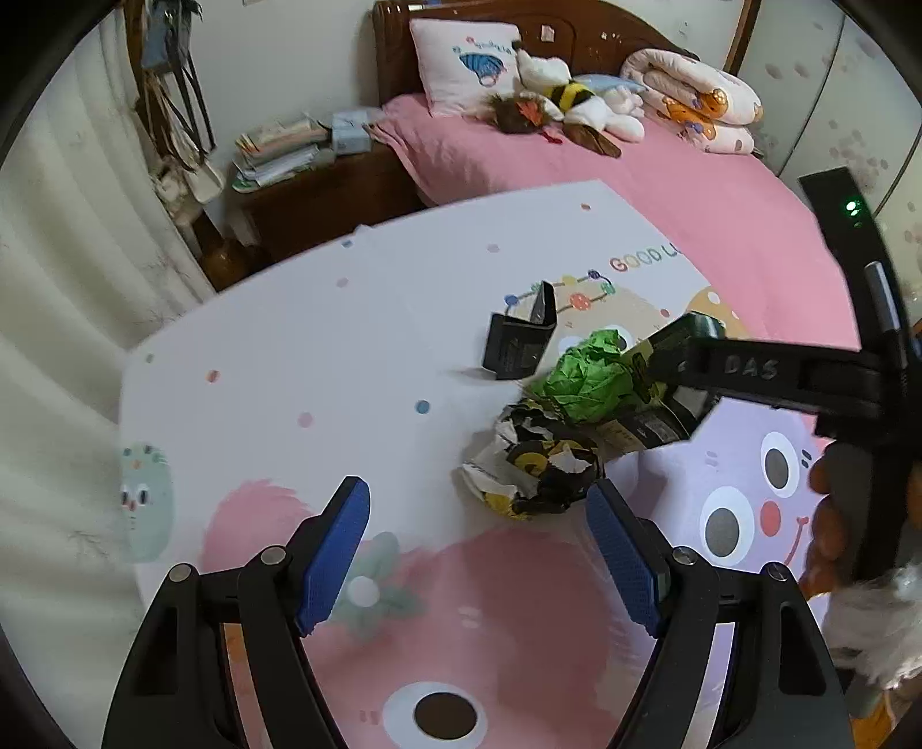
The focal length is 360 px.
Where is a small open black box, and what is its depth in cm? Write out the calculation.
Pixel: (519, 340)
Endpoints: (490, 317), (549, 343)
Apparent size = √((549 - 490)² + (343 - 317)²) = 64 px
True size ≈ 4.2 cm
Depth = focal length · true size / apparent size = 360 · 4.2 / 64 = 23.6 cm
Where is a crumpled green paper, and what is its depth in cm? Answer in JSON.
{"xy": [588, 375], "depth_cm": 22.2}
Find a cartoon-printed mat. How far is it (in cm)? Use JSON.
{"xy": [323, 346], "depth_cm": 27.6}
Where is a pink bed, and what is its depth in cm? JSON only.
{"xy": [721, 190], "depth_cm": 77.2}
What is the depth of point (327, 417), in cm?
24.8
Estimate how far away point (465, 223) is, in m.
0.35
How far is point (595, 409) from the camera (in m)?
0.22
